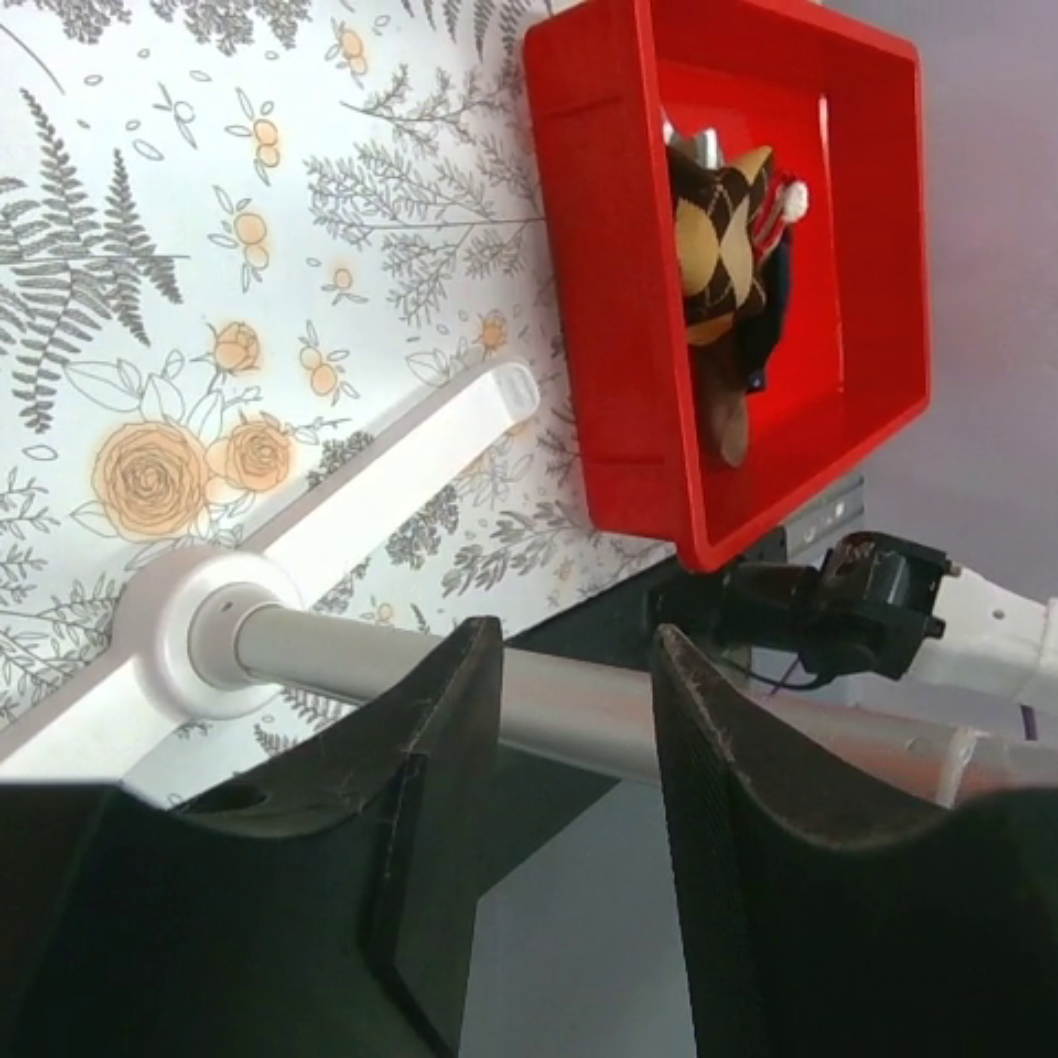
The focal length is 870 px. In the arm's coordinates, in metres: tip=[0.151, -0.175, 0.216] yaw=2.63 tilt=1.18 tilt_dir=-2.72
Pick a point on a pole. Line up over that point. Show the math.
Pole: pixel (576, 715)
Spot straight below the gripper: (37, 578)
Gap right in the image ≈ 0.033 m
Gap up in the image ≈ -0.023 m
Image right, in the arm's axes = (cos(yaw), sin(yaw)) = (cos(2.63), sin(2.63)) = (-0.872, 0.490)
Image up, in the arm's axes = (-sin(yaw), cos(yaw)) = (-0.490, -0.872)
Move = gap right × image right + gap up × image up = 0.033 × (-0.872, 0.490) + (-0.023) × (-0.490, -0.872) = (-0.018, 0.036) m
Target = tip + move = (0.151, -0.175) + (-0.018, 0.036) = (0.133, -0.139) m
Length of the move = √((-0.018)² + 0.036²) = 0.040 m
Lined up already (within 0.02 m)? 0.040 ≥ 0.02, so no
